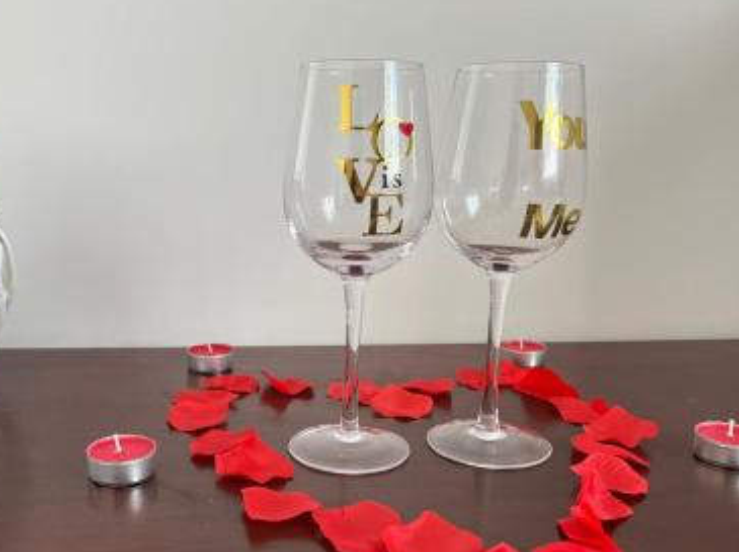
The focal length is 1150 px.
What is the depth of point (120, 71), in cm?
76.1
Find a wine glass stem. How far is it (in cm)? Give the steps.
Pixel: (495, 354)
Endpoints: (488, 435), (499, 271)
Size in the image = √((499 - 488)² + (435 - 271)²) = 164 px
True size ≈ 8.7 cm
Distance from the camera = focal length × true size / size in the image = 1150 × 8.7 / 164 = 61.0 cm
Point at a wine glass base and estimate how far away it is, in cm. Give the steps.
Pixel: (488, 445)
Endpoints: (428, 437), (551, 453)
Size in the image = √((551 - 428)² + (453 - 437)²) = 124 px
True size ≈ 6.4 cm
Distance from the camera = focal length × true size / size in the image = 1150 × 6.4 / 124 = 59.4 cm
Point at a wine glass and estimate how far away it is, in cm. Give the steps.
Pixel: (357, 215)
Endpoints: (345, 474), (365, 61)
Size in the image = √((365 - 345)² + (474 - 61)²) = 413 px
True size ≈ 20.0 cm
Distance from the camera = focal length × true size / size in the image = 1150 × 20.0 / 413 = 55.7 cm
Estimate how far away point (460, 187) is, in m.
0.57
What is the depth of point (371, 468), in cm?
56.6
